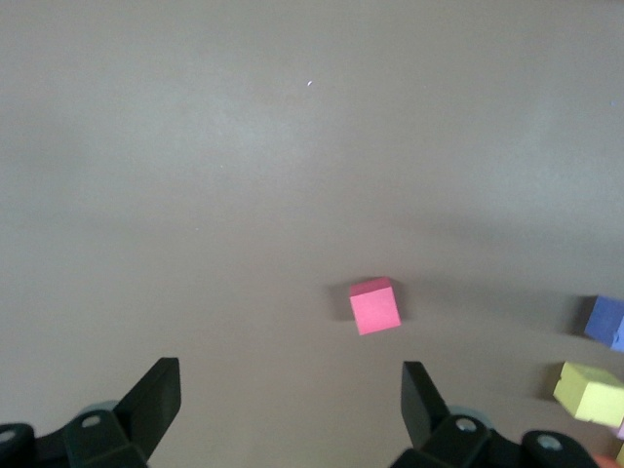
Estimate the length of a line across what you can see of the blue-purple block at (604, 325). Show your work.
Physical size ≈ 7.1 cm
Endpoints: (604, 296), (604, 344)
Size in the image = 344 − 296 = 48 px
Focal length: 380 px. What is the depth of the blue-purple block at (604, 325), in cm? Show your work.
Depth = focal length × physical size / size in the image = 380 × 7.1 / 48 = 56.2 cm
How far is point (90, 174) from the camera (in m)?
0.601
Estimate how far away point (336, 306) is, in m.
0.604
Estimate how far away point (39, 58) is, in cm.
57.8
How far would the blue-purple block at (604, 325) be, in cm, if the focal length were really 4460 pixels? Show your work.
Depth = focal length × physical size / size in the image = 4460 × 7.1 / 48 = 659.7 cm
